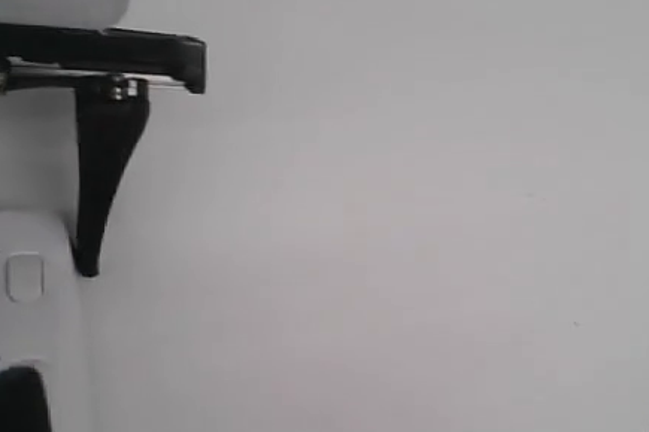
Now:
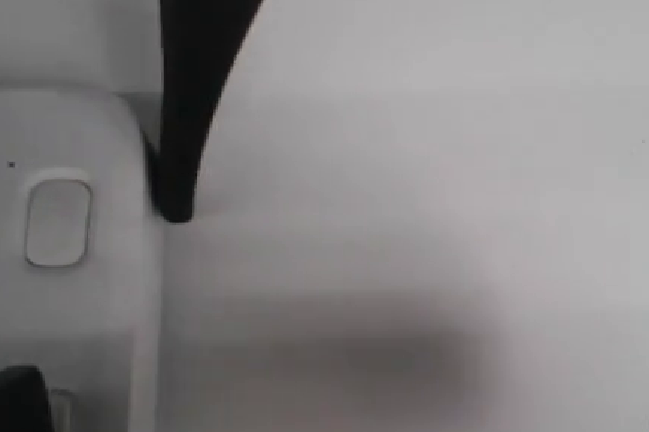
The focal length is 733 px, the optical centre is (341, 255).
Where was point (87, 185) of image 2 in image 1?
[39, 257]
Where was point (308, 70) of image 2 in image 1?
[157, 189]
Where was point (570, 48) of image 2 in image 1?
[308, 165]
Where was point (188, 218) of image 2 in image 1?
[96, 274]
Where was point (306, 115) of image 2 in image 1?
[159, 214]
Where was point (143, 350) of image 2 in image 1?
[78, 343]
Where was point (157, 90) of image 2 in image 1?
[74, 206]
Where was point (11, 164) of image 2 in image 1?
out of view
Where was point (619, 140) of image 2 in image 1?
[338, 213]
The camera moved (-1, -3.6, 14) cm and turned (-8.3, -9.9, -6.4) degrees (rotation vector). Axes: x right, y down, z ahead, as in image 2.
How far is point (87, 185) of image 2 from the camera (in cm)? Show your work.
Match in image 1: (39, 257)
Lens distortion: small
With the camera's turn undone = (39, 257) rotated by (8.3, 9.9, 6.4) degrees = (183, 127)
Parallax in x = 183 - 87 = 96 px
Pixels from centre = 183 - 341 = -158 px
Depth = (focal length * move right - pixels from centre * move ahead) / parallax = (733 * (-1) - (-158) * 14) / 96 = (-733 - (-2212)) / 96 = 1479 / 96 = 15.4 cm
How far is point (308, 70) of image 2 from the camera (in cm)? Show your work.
Match in image 1: (157, 189)
Lens distortion: small
With the camera's turn undone = (157, 189) rotated by (8.3, 9.9, 6.4) degrees = (299, 70)
Parallax in x = 299 - 308 = -9 px, too small to triangulate
Depth: about 19.2 cm
